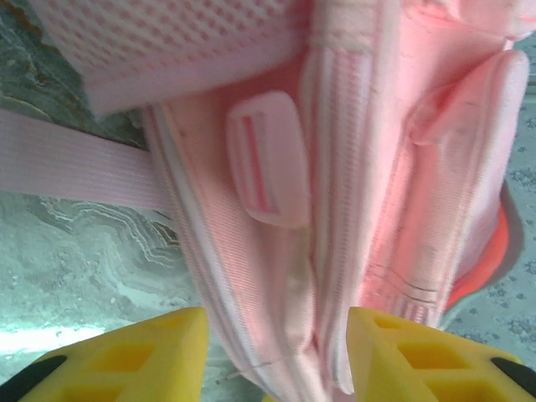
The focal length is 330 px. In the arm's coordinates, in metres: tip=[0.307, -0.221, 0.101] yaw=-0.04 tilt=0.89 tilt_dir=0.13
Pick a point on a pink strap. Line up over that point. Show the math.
Pink strap: at (47, 159)
Spot straight below the gripper: (125, 242)
Offset right in the picture: about -0.024 m
Offset up in the picture: about 0.041 m
Picture right, in the arm's axes = (cos(yaw), sin(yaw)) = (cos(-0.04), sin(-0.04)) = (0.999, -0.040)
Picture up, in the arm's axes = (-sin(yaw), cos(yaw)) = (0.040, 0.999)
Move = offset right * picture right + offset up * picture up = -0.024 * (0.999, -0.040) + 0.041 * (0.040, 0.999) = (-0.022, 0.042) m
New position = tip + move = (0.307, -0.221) + (-0.022, 0.042) = (0.285, -0.179) m
Distance to move = sqrt((-0.022)^2 + 0.042^2) = 0.047 m
Already lined up (within 0.02 m)? 0.047 >= 0.02, so no
